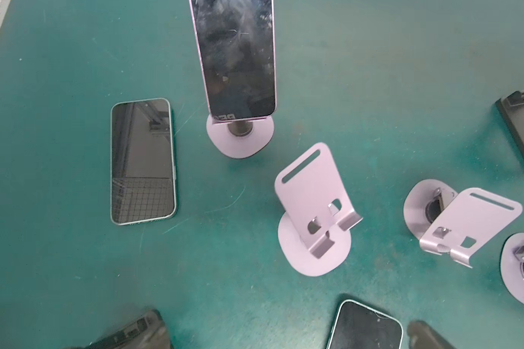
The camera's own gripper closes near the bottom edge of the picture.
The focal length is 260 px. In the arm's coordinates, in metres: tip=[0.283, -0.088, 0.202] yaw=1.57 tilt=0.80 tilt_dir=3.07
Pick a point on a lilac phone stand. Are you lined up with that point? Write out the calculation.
Lilac phone stand: at (318, 219)
Going straight down, the gripper lands at: (270, 303)
Gap right in the picture ≈ 0.041 m
Gap up in the picture ≈ 0.071 m
Picture right, in the arm's axes = (cos(yaw), sin(yaw)) = (cos(1.57), sin(1.57)) = (0.001, 1.000)
Picture up, in the arm's axes = (-sin(yaw), cos(yaw)) = (-1.000, 0.001)
Move = gap right * picture right + gap up * picture up = 0.041 * (0.001, 1.000) + 0.071 * (-1.000, 0.001) = (-0.071, 0.041) m
Goal = tip + move = (0.283, -0.088) + (-0.071, 0.041) = (0.212, -0.047) m
Length of the move = sqrt((-0.071)^2 + 0.041^2) = 0.082 m
Lined up (within 0.02 m)? 0.082 >= 0.02, so no
